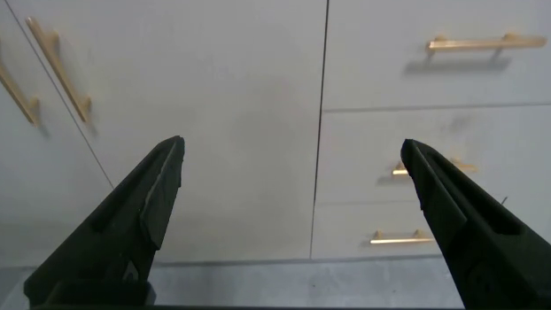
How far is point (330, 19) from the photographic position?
0.328 metres

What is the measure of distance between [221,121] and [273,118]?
7.4 centimetres

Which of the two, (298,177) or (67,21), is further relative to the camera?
(298,177)

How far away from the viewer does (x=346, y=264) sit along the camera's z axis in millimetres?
743

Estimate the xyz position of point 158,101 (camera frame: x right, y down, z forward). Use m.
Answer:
(-0.160, -0.073, 0.392)

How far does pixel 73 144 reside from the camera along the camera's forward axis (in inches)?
17.27

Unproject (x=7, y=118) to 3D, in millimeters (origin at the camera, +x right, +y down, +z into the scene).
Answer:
(-380, -52, 405)

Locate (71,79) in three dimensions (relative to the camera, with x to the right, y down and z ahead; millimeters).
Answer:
(-265, -99, 371)

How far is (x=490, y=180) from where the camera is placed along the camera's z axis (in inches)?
19.95

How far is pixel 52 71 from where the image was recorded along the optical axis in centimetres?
36.5

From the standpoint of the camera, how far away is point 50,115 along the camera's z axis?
404 millimetres

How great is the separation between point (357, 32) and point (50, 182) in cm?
54.0

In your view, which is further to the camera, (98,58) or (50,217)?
(50,217)

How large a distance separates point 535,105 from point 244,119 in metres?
0.418

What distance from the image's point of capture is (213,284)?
2.430ft

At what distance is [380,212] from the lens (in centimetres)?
54.9

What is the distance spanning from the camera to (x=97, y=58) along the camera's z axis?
353 mm

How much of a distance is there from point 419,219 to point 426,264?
243 millimetres

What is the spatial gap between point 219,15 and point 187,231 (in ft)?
1.393

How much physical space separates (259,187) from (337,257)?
28.4 centimetres
